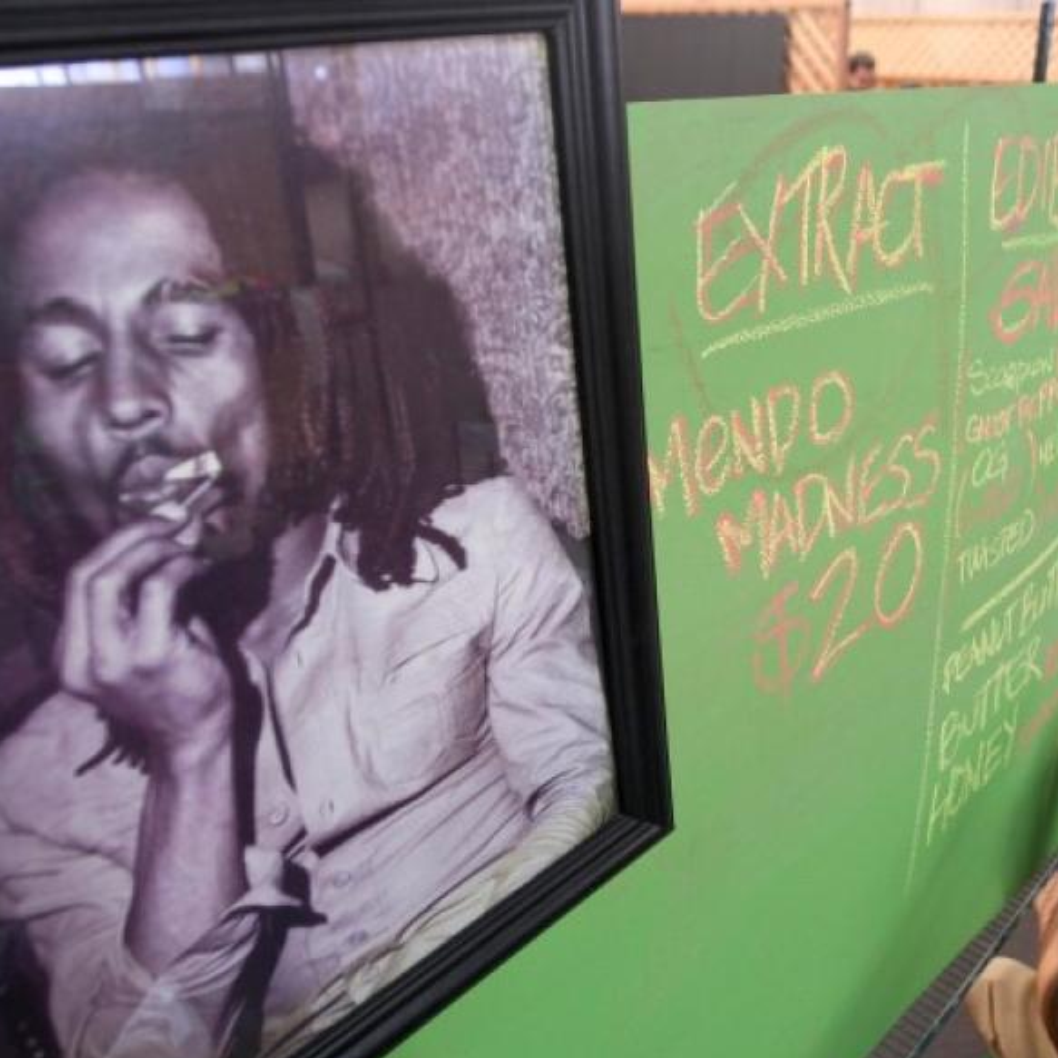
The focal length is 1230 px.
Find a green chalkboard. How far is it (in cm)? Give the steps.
Position in the image: (944, 440)
Endpoints: (821, 897), (1031, 91)
Size in pixels = √((1031 - 821)² + (897 - 91)²) = 833 px
Physical size ≈ 88.7 cm
Distance = focal length × physical size / size in pixels = 1230 × 88.7 / 833 = 131.0 cm
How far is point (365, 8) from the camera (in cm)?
62.5
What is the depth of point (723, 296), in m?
0.950
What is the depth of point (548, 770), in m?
0.851
